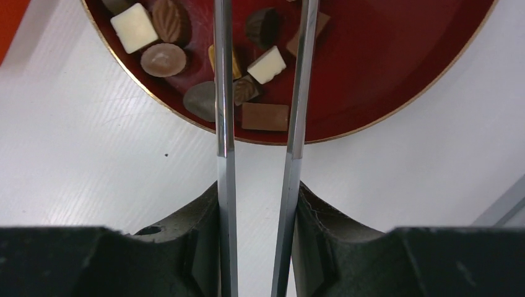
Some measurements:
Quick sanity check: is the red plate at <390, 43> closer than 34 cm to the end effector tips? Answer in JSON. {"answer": true}
